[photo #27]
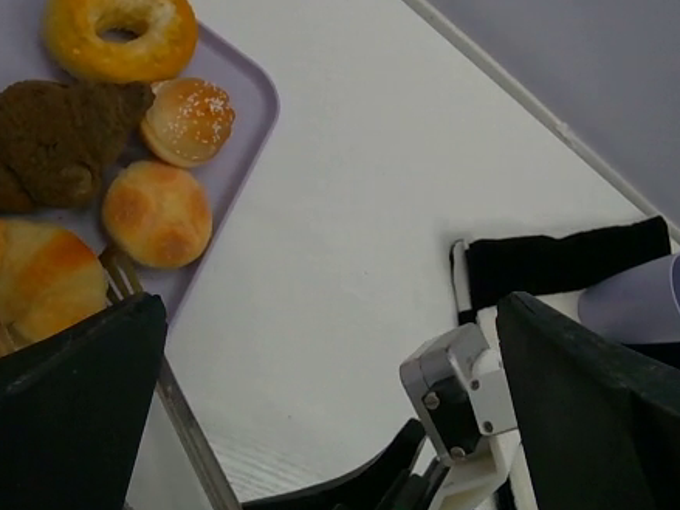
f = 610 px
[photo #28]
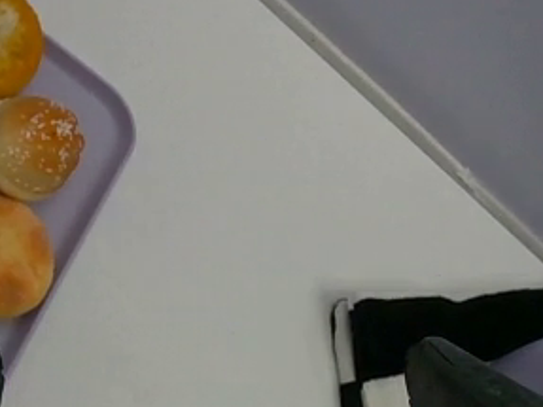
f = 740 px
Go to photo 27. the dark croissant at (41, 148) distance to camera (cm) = 31.4
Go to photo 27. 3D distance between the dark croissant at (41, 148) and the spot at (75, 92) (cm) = 3.5
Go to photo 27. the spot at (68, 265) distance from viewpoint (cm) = 30.2
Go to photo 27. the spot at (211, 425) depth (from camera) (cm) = 37.4
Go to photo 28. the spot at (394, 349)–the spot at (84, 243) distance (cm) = 24.3
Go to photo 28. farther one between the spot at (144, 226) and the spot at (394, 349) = spot at (394, 349)
